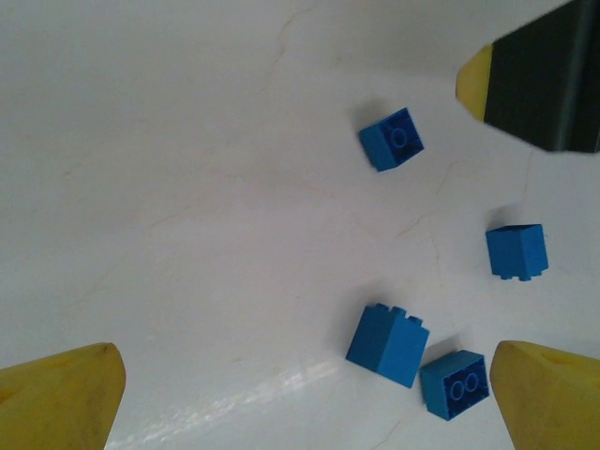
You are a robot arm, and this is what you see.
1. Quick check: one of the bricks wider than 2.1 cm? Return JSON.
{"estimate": true}
